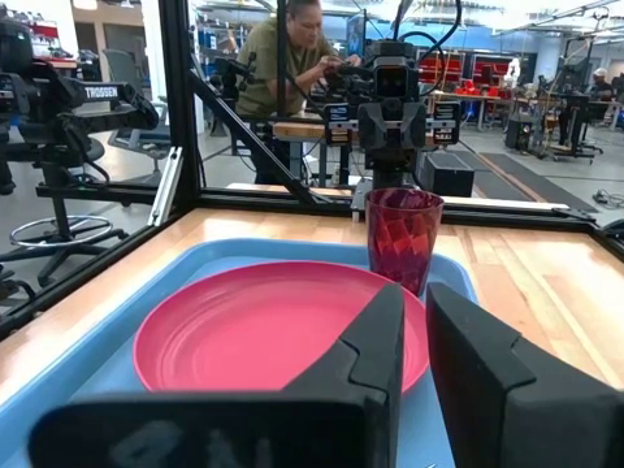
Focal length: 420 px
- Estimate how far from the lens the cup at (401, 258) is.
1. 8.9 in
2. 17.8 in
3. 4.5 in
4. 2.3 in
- 2
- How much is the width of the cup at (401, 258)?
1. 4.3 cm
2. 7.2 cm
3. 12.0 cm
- 2
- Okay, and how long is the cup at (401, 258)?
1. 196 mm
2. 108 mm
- 2
